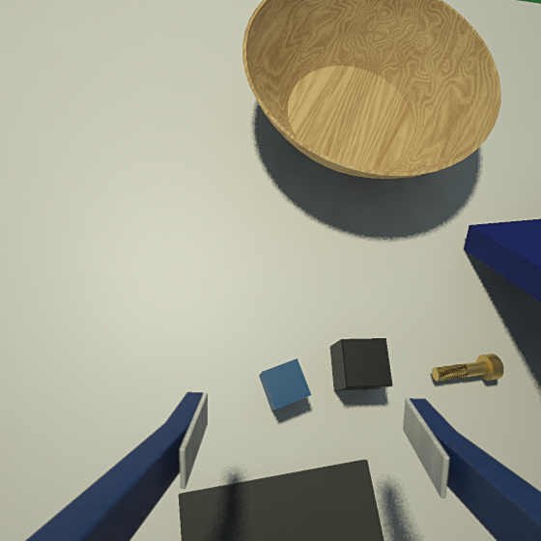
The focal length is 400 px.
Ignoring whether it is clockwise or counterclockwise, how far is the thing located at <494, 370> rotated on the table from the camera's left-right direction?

8°.

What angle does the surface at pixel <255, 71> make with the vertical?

31°.

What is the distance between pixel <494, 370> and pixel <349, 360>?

0.091m.

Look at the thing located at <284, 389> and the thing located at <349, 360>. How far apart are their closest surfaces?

0.018m.

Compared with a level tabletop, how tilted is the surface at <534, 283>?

90°.

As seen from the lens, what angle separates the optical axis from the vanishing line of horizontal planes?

69°.

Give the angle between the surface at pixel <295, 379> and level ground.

0°.

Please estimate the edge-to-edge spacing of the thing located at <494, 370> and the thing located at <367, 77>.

0.113m.

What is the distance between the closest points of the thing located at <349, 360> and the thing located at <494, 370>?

0.034m.

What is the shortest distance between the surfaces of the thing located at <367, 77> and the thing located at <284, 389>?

0.109m.

